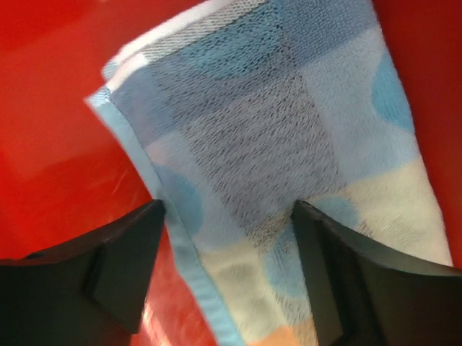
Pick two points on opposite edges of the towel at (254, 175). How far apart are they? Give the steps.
True size ≈ 13.5 cm
Opposite edges: (166, 222), (405, 96)
Size in pixels = √((405 - 166)² + (222 - 96)²) = 270 px
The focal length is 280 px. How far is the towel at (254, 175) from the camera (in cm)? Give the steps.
Distance from the camera = focal length · true size / size in pixels = 280 · 13.5 / 270 = 14.0 cm
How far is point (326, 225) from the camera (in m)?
0.108
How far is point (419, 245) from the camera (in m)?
0.148
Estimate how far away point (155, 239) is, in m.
0.132
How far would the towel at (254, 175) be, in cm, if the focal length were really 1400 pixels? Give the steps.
Distance from the camera = focal length · true size / size in pixels = 1400 · 13.5 / 270 = 70.0 cm
